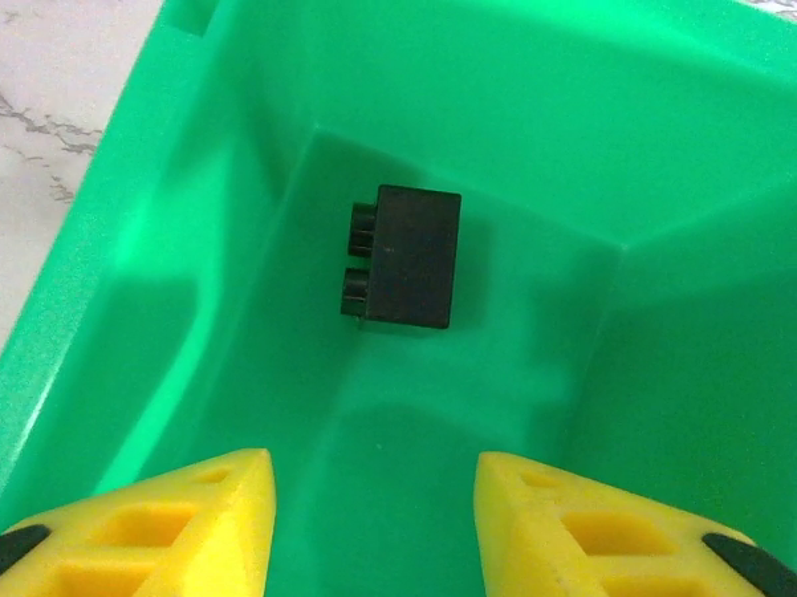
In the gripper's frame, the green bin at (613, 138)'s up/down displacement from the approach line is 2.1 in up.
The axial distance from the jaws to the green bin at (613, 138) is 1.6 in.
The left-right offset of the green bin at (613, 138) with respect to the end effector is 1.9 in right.
